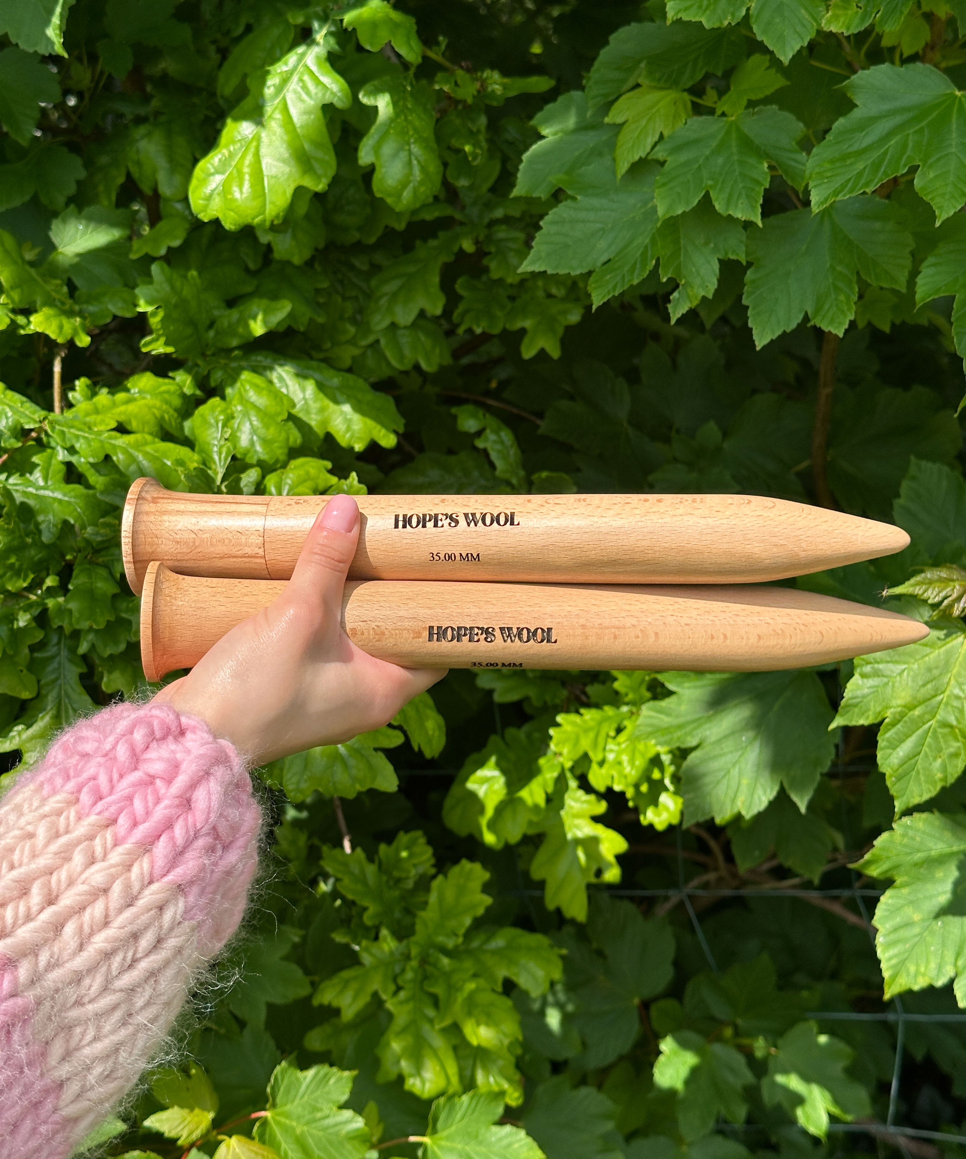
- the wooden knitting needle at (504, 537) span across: 3.3 cm.
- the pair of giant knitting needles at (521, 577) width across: 6.9 cm.
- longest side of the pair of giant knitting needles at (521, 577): 32.7 cm.
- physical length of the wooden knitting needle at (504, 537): 31.8 cm.
